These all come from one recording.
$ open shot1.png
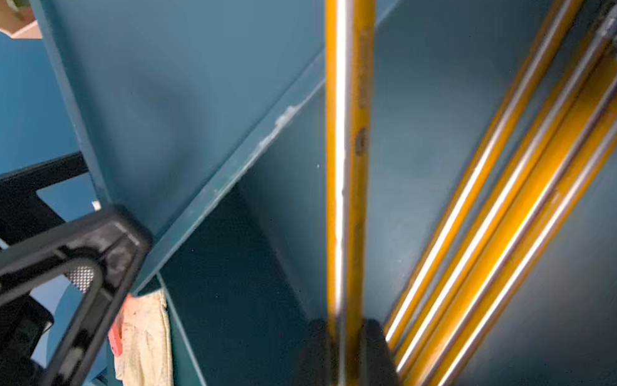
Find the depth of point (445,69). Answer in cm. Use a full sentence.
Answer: Seen from the camera, point (445,69) lies at a depth of 14.5 cm.
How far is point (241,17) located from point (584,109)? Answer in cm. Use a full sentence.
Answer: The Euclidean distance from point (241,17) to point (584,109) measures 10.6 cm.
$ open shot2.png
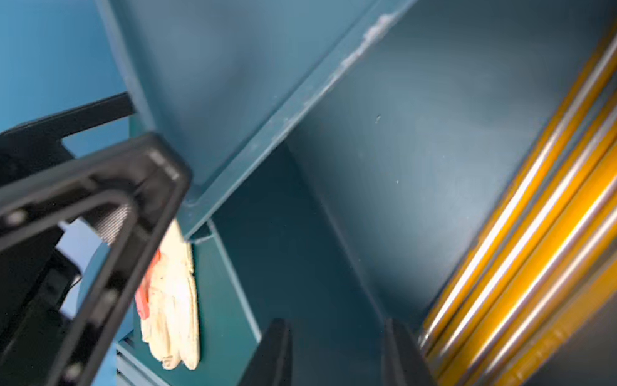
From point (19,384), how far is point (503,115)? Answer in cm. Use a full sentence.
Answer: The direct distance between point (19,384) and point (503,115) works out to 14.6 cm.
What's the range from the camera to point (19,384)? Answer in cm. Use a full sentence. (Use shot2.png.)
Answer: The camera is separated from point (19,384) by 10.0 cm.
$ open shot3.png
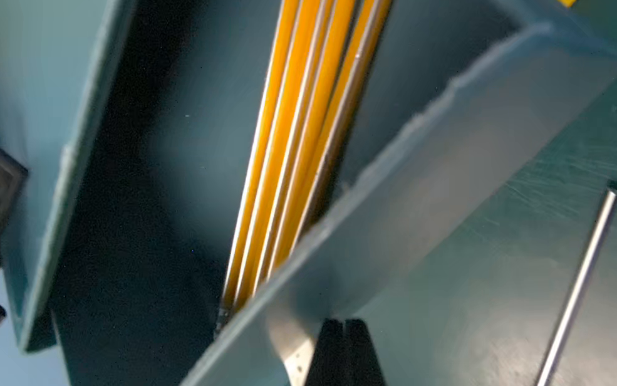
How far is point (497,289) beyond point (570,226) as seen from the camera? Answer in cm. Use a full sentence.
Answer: The depth offset of point (497,289) relative to point (570,226) is 3.7 cm.
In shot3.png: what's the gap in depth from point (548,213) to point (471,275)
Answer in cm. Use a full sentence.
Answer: Relative to the camera, point (471,275) is deeper than point (548,213) by 4.1 cm.
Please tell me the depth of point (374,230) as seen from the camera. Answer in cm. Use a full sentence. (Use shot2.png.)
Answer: Relative to the camera, point (374,230) sits at a depth of 18.2 cm.
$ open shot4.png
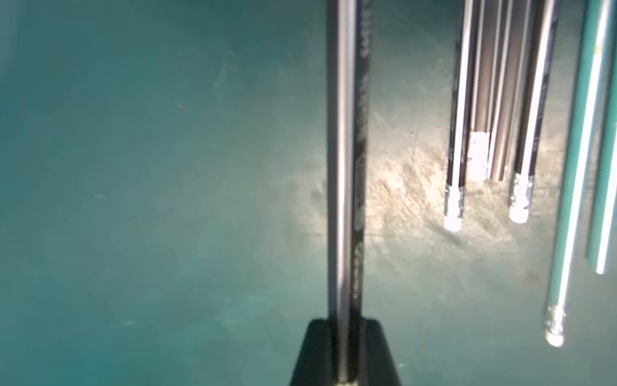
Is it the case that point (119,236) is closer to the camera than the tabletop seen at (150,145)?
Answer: no
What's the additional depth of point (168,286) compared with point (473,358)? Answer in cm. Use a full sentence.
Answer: How much farther point (168,286) is than point (473,358) from the camera: 6.1 cm.
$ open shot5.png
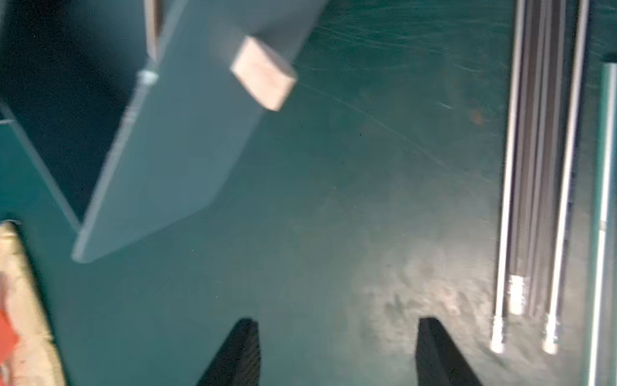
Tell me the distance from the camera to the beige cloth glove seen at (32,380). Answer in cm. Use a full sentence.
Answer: The distance from the camera to the beige cloth glove seen at (32,380) is 51.8 cm.
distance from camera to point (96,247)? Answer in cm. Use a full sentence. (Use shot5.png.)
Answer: Point (96,247) appears at a camera distance of 16.9 cm.
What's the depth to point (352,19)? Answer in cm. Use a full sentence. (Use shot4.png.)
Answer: The estimated depth of point (352,19) from the camera is 6.1 cm.
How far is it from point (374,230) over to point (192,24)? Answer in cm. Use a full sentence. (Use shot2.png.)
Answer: Taking depth into account, point (374,230) and point (192,24) are 10.5 cm apart.
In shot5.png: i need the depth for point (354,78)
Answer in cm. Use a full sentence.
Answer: The range from the camera to point (354,78) is 24.7 cm.
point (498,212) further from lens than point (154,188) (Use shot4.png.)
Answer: no
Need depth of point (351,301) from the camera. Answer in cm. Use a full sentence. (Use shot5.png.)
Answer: The distance between the lens and point (351,301) is 28.4 cm.
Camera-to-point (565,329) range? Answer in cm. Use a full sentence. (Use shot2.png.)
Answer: The z-distance from the camera to point (565,329) is 14.1 cm.
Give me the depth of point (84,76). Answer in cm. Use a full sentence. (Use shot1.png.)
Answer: The image puts point (84,76) at a depth of 17.0 cm.
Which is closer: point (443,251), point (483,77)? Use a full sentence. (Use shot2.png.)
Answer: Of point (443,251) and point (483,77), the camera is closer to point (483,77).
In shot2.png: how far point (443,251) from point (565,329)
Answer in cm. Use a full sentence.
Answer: The 3D distance between point (443,251) and point (565,329) comes to 4.4 cm.
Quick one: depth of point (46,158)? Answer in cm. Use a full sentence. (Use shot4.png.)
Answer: The camera is separated from point (46,158) by 26.5 cm.
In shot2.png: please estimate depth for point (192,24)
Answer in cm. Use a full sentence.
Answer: Point (192,24) appears at a camera distance of 13.1 cm.
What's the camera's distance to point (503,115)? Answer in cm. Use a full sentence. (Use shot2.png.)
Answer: The camera sees point (503,115) at a depth of 13.8 cm.
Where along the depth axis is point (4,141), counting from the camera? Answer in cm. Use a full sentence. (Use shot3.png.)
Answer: From the lens, point (4,141) is about 17.4 cm away.
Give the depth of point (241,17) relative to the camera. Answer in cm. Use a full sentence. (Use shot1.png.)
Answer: Point (241,17) has a depth from the camera of 11.1 cm.
